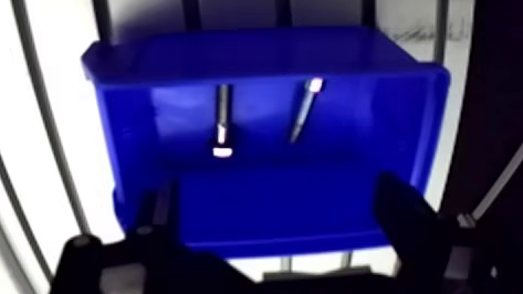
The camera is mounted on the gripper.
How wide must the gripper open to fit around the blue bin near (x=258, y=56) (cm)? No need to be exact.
about 12 cm

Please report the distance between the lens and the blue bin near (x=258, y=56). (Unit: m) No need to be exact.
about 0.19 m

